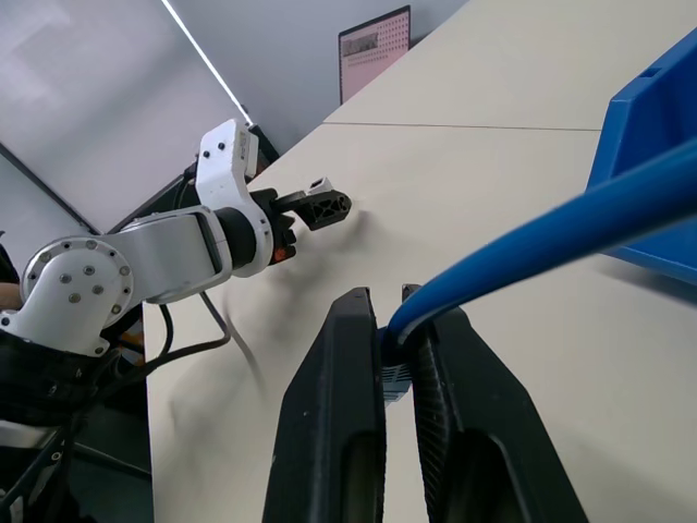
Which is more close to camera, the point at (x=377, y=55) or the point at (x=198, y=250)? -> point at (x=198, y=250)
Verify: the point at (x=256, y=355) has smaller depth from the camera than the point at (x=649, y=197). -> Nope.
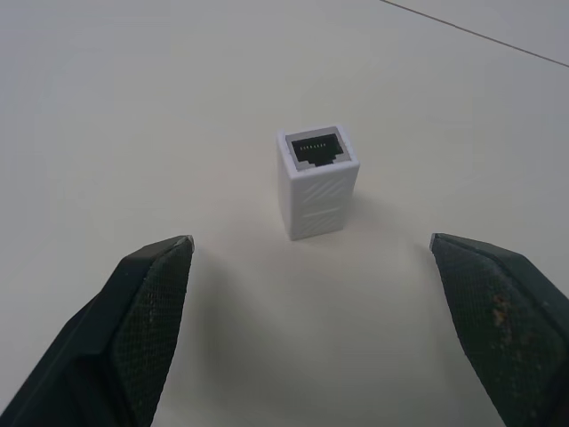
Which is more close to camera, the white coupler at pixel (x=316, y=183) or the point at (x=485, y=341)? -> point at (x=485, y=341)
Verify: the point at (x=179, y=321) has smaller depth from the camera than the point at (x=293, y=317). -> Yep.
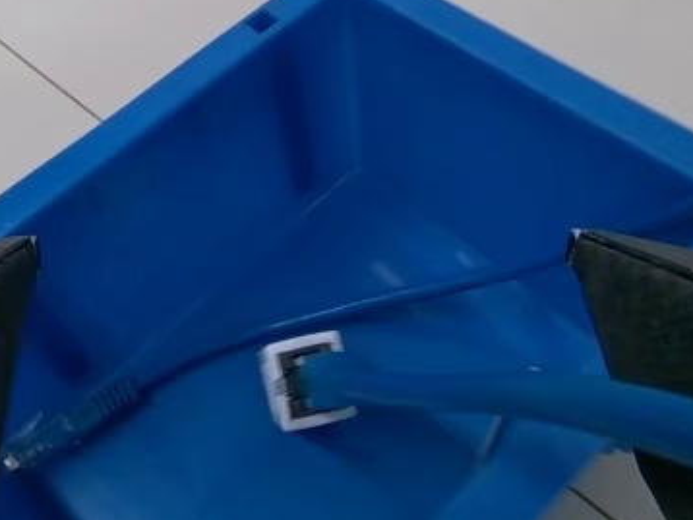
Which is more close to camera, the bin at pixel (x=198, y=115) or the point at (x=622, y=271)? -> point at (x=622, y=271)
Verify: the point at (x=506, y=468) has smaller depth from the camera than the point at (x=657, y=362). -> Nope.
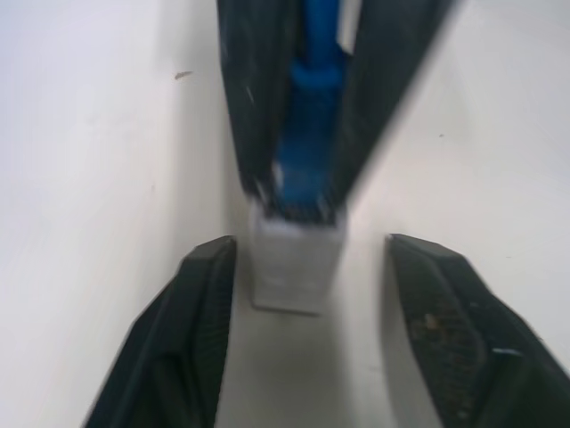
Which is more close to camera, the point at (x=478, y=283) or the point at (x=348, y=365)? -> point at (x=478, y=283)
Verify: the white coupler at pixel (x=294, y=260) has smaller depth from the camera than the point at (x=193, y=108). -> Yep.
